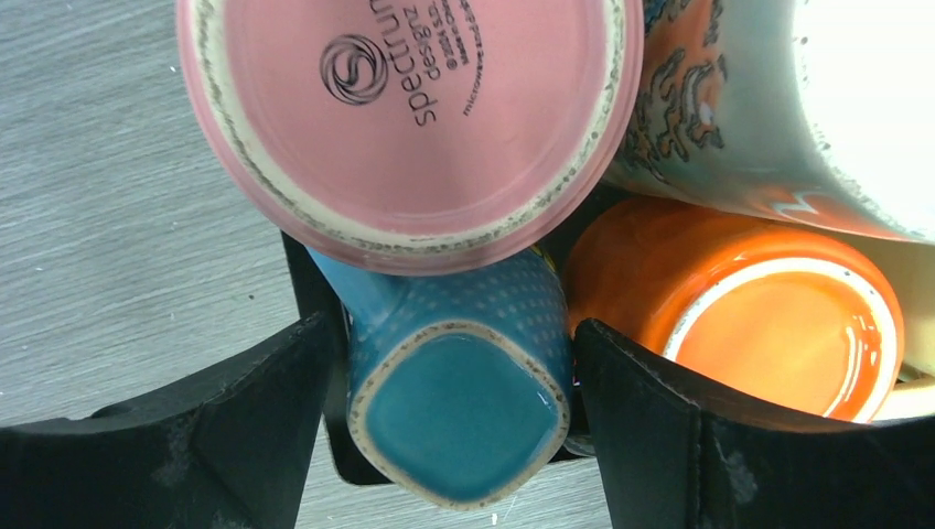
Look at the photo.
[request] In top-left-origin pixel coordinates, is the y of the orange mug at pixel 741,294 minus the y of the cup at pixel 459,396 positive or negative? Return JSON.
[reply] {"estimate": "negative"}
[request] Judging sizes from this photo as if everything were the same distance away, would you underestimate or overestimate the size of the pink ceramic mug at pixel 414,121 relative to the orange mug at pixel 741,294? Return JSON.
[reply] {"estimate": "overestimate"}
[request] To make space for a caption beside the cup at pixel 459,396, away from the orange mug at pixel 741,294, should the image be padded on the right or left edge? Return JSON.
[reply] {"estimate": "left"}
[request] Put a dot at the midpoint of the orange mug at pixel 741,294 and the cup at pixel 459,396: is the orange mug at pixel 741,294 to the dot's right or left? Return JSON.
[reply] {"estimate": "right"}
